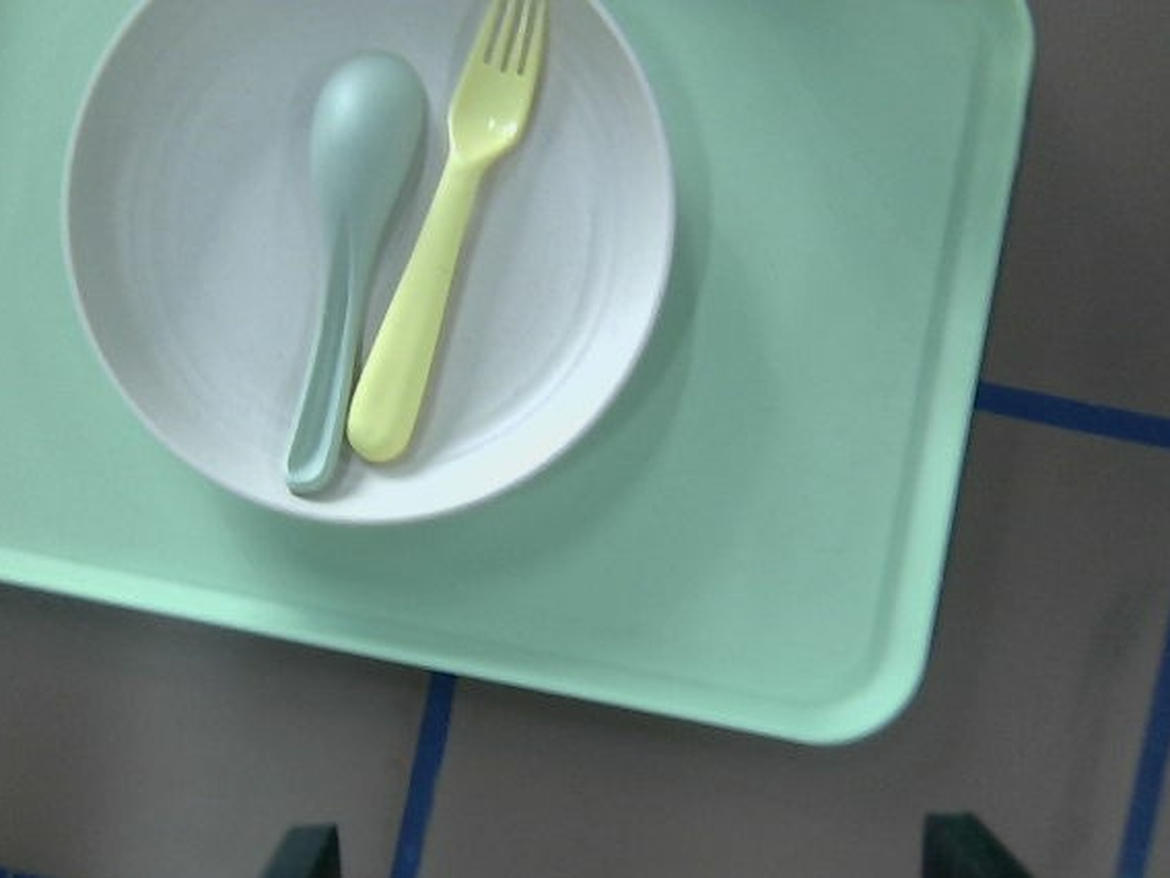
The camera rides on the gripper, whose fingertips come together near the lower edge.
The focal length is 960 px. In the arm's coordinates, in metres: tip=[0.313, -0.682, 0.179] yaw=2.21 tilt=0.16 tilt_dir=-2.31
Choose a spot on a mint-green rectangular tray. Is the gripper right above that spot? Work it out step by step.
Mint-green rectangular tray: pixel (726, 561)
Spot straight below the gripper: (611, 697)
Offset right in the image ≈ 0.041 m
Offset up in the image ≈ 0.045 m
Image right, in the arm's axes = (cos(yaw), sin(yaw)) = (cos(2.21), sin(2.21)) = (-0.597, 0.803)
Image up, in the arm's axes = (-sin(yaw), cos(yaw)) = (-0.803, -0.597)
Move = offset right × image right + offset up × image up = 0.041 × (-0.597, 0.803) + 0.045 × (-0.803, -0.597) = (-0.061, 0.006) m
New position = tip + move = (0.313, -0.682) + (-0.061, 0.006) = (0.252, -0.676) m
Distance to move = √((-0.061)² + 0.006²) = 0.061 m
Lined up (within 0.02 m)? 0.061 ≥ 0.02, so no
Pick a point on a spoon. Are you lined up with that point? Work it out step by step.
Spoon: pixel (369, 118)
Spot straight below the gripper: (611, 697)
Offset right in the image ≈ -0.076 m
Offset up in the image ≈ 0.195 m
Image right, in the arm's axes = (cos(yaw), sin(yaw)) = (cos(2.21), sin(2.21)) = (-0.597, 0.803)
Image up, in the arm's axes = (-sin(yaw), cos(yaw)) = (-0.803, -0.597)
Move = offset right × image right + offset up × image up = -0.076 × (-0.597, 0.803) + 0.195 × (-0.803, -0.597) = (-0.111, -0.177) m
New position = tip + move = (0.313, -0.682) + (-0.111, -0.177) = (0.202, -0.859) m
Distance to move = √((-0.111)² + (-0.177)²) = 0.209 m
Lined up (within 0.02 m)? 0.209 ≥ 0.02, so no
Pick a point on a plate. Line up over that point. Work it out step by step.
Plate: pixel (194, 252)
Spot straight below the gripper: (611, 697)
Offset right in the image ≈ -0.141 m
Offset up in the image ≈ 0.156 m
Image right, in the arm's axes = (cos(yaw), sin(yaw)) = (cos(2.21), sin(2.21)) = (-0.597, 0.803)
Image up, in the arm's axes = (-sin(yaw), cos(yaw)) = (-0.803, -0.597)
Move = offset right × image right + offset up × image up = -0.141 × (-0.597, 0.803) + 0.156 × (-0.803, -0.597) = (-0.041, -0.206) m
New position = tip + move = (0.313, -0.682) + (-0.041, -0.206) = (0.272, -0.888) m
Distance to move = √((-0.041)² + (-0.206)²) = 0.210 m
Lined up already (within 0.02 m)? 0.210 ≥ 0.02, so no
